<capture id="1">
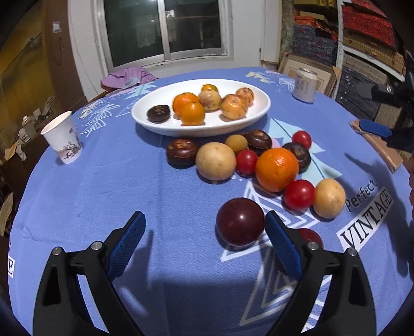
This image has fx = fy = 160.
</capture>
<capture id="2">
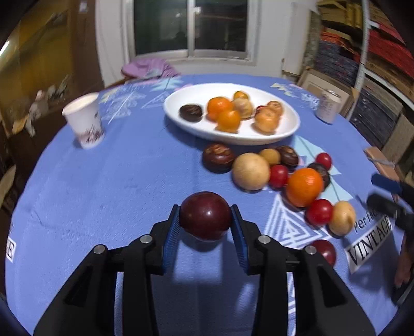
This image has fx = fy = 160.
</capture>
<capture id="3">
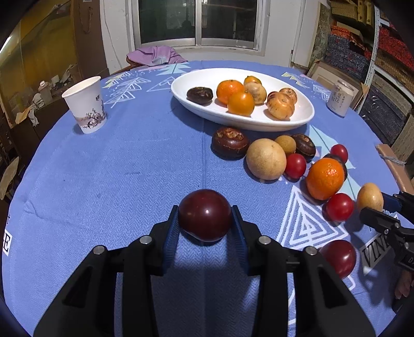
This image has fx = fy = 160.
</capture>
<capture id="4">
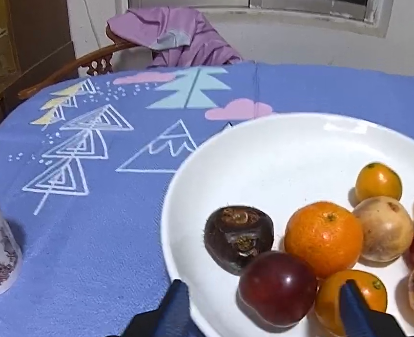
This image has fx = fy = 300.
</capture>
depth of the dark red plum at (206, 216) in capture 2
9.9 cm.
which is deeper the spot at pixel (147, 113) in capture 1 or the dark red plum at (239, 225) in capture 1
The spot at pixel (147, 113) in capture 1.
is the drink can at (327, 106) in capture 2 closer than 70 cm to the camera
Yes.
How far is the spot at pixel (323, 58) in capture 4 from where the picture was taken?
119.3 cm.
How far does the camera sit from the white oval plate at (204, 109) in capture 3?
17.6 cm.
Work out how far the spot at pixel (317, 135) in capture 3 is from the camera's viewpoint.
22.0 cm.
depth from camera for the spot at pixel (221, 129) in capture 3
18.1 cm.
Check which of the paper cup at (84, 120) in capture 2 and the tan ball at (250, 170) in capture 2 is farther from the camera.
The paper cup.
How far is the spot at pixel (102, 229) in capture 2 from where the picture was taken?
13.5 cm.
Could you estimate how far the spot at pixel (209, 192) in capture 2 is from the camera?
11.4 cm.
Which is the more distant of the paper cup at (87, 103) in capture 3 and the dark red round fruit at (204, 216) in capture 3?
The paper cup.
